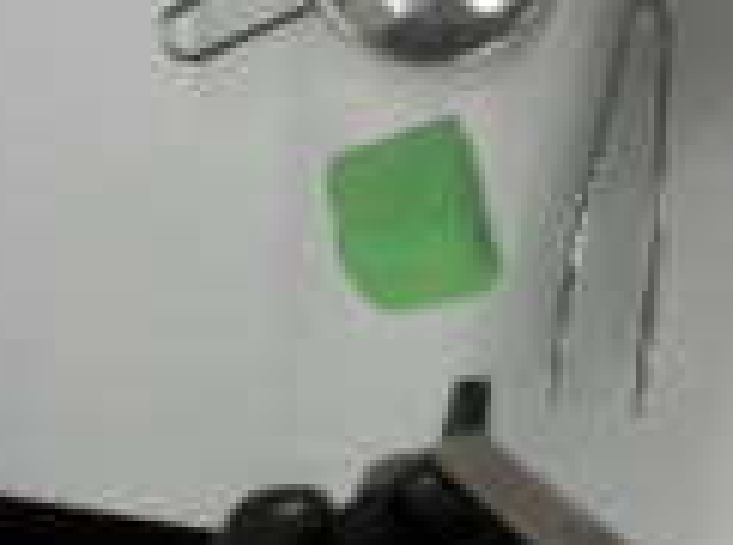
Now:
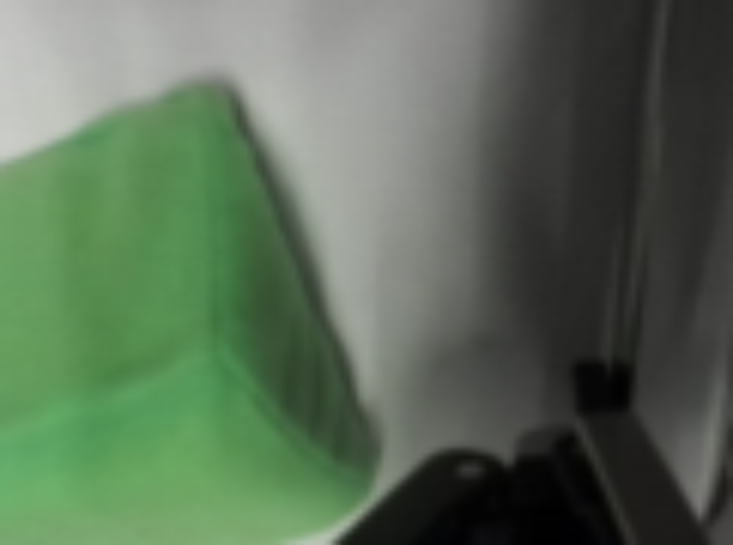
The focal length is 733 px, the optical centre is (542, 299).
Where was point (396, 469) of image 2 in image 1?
[504, 276]
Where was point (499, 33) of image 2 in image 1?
[559, 107]
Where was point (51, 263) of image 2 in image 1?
[398, 181]
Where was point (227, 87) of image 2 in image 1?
[457, 121]
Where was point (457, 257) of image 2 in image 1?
[536, 190]
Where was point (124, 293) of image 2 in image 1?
[426, 193]
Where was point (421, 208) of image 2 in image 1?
[524, 170]
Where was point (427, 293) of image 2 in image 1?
[523, 204]
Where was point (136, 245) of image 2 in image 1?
[429, 176]
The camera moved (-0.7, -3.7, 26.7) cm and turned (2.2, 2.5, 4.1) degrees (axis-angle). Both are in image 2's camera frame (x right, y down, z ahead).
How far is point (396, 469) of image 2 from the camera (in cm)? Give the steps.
Same point in image 1: (504, 276)
Lens distortion: small
With the camera's turn undone = (504, 276) rotated by (-2.2, -2.5, -4.1) degrees = (471, 308)
Disparity in y = 308 - 469 = -161 px
Pixels from centre = 308 - 299 = 9 px
Depth = (focal length × move down - pixels from centre × move ahead) / disparity = (733 × (-3.7) - 9 × 26.7) / (-161) = (-2712.1 - 240.3) / (-161) = -2952.4 / (-161) = 18.3 cm
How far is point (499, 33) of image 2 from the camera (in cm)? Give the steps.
Same point in image 1: (559, 107)
Lens distortion: small
With the camera's turn undone = (559, 107) rotated by (-2.2, -2.5, -4.1) degrees = (514, 137)
Disparity in y = 137 - 33 = 104 px
Pixels from centre = 137 - 299 = -162 px
Depth = (focal length × move down - pixels from centre × move ahead) / disparity = (733 × (-3.7) - (-162) × 26.7) / 104 = (-2712.1 - (-4325.4)) / 104 = 1613.3 / 104 = 15.5 cm
